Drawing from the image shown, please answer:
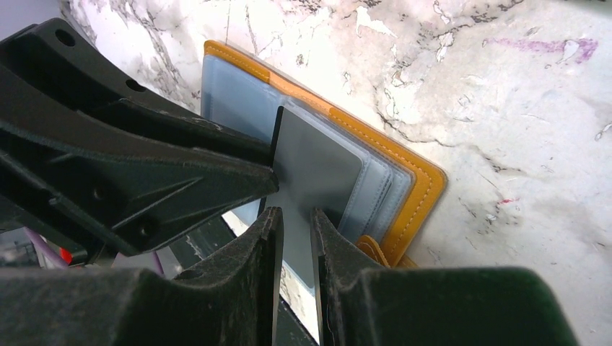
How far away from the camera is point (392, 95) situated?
12.0 cm

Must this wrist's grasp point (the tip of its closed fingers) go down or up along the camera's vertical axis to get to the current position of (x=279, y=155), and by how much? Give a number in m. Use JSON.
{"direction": "up", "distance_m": 0.029}

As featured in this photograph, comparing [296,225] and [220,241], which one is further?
[220,241]

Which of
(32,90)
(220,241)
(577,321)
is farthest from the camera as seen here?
(220,241)

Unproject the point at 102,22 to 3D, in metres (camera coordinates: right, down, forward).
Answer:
(-0.236, -0.174, 0.354)

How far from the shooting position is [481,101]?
0.10m

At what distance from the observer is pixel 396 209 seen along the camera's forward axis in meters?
0.13

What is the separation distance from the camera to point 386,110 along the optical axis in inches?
4.85

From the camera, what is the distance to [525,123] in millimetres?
92

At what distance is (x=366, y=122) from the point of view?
0.431 feet

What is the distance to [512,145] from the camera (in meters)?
0.10

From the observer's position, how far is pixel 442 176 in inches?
4.40

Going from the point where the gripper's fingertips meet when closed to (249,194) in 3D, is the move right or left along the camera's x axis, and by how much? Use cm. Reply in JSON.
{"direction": "left", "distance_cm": 2.4}

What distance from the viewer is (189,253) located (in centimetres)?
31.7

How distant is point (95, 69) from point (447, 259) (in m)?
0.17

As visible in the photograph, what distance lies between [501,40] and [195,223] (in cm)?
14.8

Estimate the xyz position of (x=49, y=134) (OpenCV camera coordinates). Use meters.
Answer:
(-0.093, -0.015, 0.111)

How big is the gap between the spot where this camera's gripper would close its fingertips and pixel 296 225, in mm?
23

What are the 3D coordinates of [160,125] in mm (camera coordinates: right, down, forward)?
(-72, -24, 152)

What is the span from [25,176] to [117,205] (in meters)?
0.04

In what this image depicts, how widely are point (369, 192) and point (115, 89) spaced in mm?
125

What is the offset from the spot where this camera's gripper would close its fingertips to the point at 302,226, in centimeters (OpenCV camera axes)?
(0.2, 0.9, 1.9)

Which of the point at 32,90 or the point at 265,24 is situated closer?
the point at 32,90

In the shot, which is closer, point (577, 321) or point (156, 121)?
point (577, 321)

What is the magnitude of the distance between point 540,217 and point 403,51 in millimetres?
70

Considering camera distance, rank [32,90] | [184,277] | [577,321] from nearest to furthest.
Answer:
[184,277] → [577,321] → [32,90]

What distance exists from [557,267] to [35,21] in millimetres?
692
